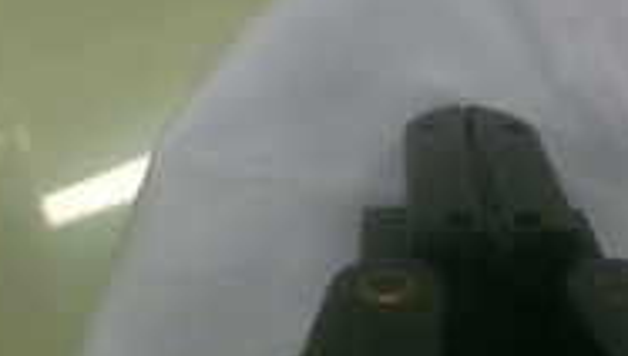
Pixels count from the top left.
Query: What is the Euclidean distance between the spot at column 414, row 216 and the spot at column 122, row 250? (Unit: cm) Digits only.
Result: 5.3
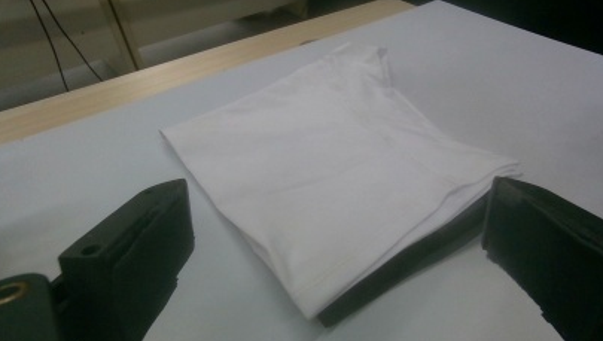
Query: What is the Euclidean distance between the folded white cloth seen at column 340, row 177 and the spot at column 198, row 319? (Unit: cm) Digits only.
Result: 14.0
